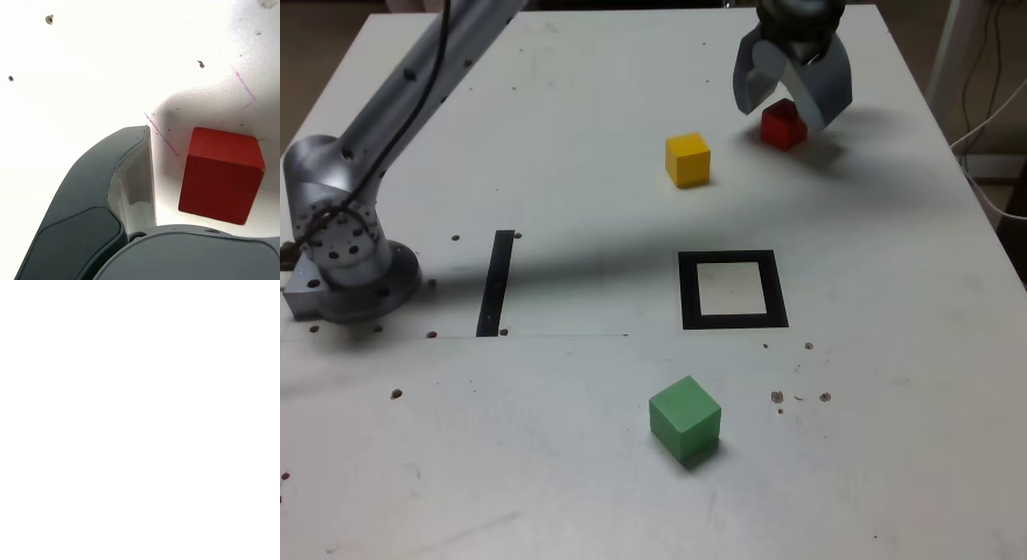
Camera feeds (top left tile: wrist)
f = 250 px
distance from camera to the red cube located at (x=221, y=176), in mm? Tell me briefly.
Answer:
The estimated depth of the red cube located at (x=221, y=176) from the camera is 131mm.
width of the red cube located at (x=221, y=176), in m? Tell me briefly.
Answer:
Side to side, the width of the red cube located at (x=221, y=176) is about 0.039m.
